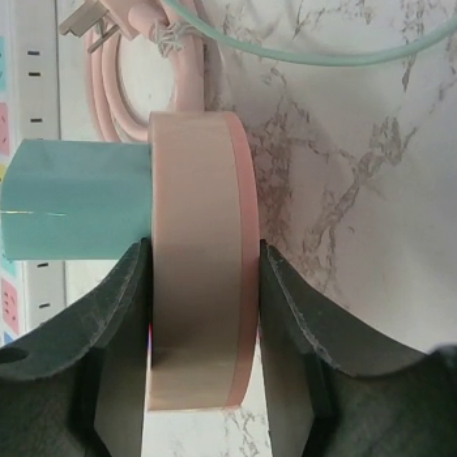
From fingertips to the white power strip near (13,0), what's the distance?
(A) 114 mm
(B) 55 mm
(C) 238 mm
(C) 238 mm
